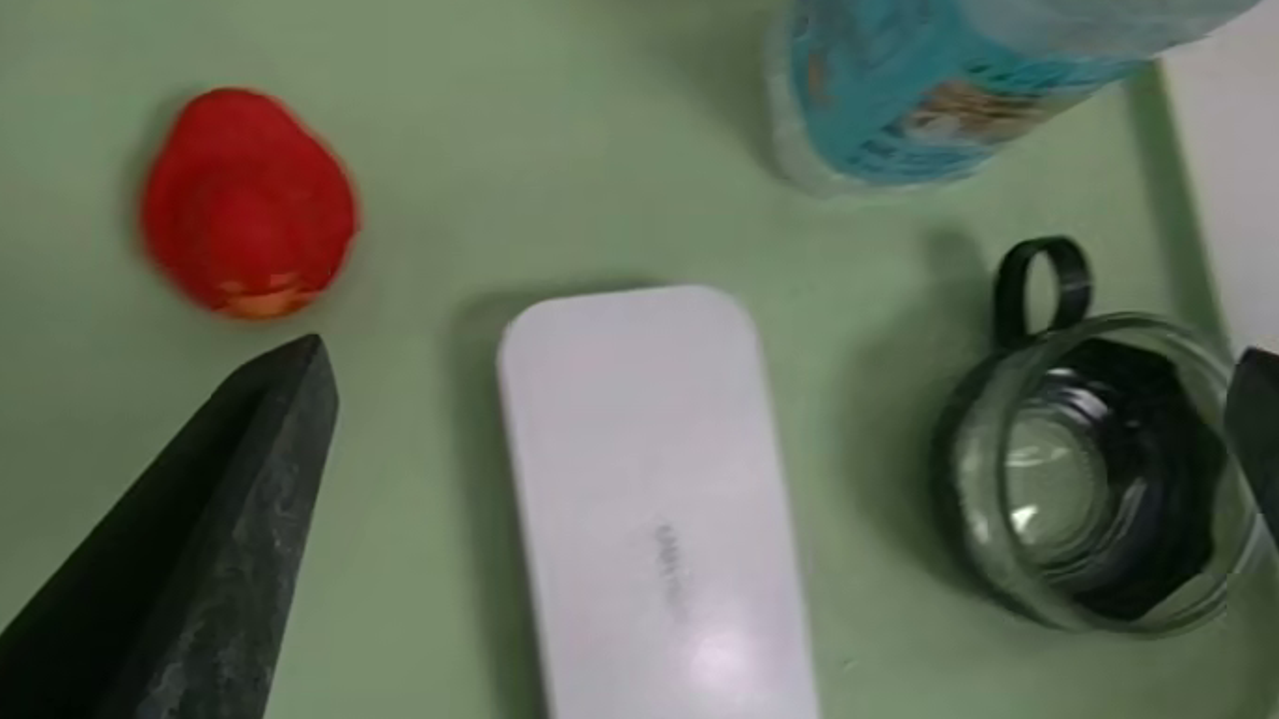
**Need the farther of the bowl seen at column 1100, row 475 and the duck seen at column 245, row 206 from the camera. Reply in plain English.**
Depth comparison of the bowl seen at column 1100, row 475 and the duck seen at column 245, row 206: the farther is the bowl.

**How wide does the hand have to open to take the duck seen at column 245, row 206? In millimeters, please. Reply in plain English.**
Side to side, the width of the duck seen at column 245, row 206 is about 48 millimeters.

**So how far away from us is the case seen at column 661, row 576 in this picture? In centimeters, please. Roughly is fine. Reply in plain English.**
The estimated depth of the case seen at column 661, row 576 from the camera is 27 centimeters.

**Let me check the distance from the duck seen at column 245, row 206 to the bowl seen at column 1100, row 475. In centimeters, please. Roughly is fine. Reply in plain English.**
A straight line from the duck seen at column 245, row 206 to the bowl seen at column 1100, row 475 would be 23 centimeters long.

